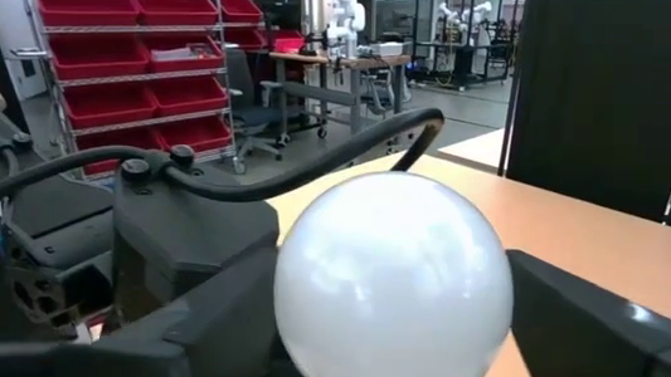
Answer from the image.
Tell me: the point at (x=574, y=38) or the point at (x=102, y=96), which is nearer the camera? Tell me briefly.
That would be the point at (x=574, y=38).
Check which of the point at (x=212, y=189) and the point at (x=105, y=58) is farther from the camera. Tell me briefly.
The point at (x=105, y=58) is more distant.
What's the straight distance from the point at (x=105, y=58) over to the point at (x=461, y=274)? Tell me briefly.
The distance is about 342.4 centimetres.
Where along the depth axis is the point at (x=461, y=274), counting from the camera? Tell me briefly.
Estimated at 8.2 centimetres.
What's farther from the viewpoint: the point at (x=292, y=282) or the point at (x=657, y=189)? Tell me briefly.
The point at (x=657, y=189) is further.
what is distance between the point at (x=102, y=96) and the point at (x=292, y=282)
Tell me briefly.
That's roughly 342.8 centimetres.
